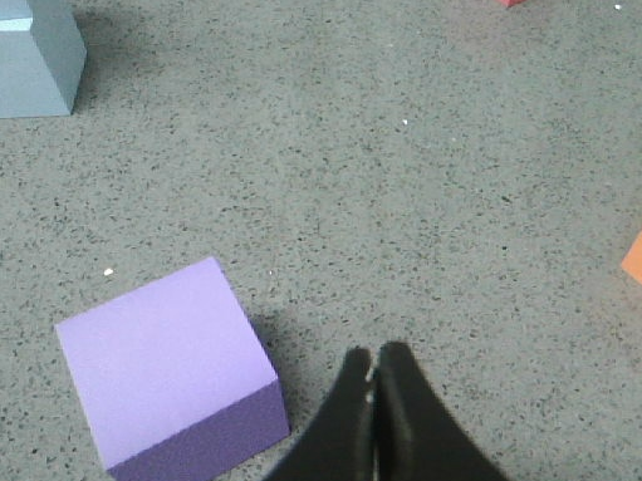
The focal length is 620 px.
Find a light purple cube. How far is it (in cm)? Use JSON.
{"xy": [168, 377], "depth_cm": 21.7}
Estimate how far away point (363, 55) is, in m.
0.415
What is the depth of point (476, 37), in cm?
43.2
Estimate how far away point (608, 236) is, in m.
0.336
